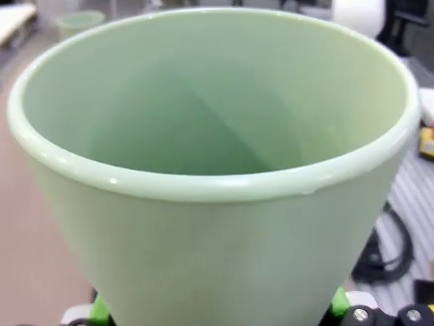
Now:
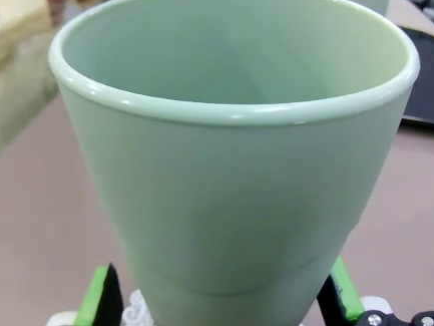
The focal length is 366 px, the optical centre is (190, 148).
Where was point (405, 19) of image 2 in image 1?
hidden
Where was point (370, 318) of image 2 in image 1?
on the gripper
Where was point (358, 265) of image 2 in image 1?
out of view
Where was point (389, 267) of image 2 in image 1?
out of view
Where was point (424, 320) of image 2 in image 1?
on the gripper
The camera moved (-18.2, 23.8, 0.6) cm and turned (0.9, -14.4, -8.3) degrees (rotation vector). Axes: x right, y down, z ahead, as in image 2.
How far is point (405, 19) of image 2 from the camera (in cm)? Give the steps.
Match in image 1: hidden, so can't triangulate
Estimated depth ≈ 66.6 cm
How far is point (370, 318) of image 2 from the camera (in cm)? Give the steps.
Match in image 1: it moves with the camera, so can't triangulate
Estimated depth ≈ 9.4 cm
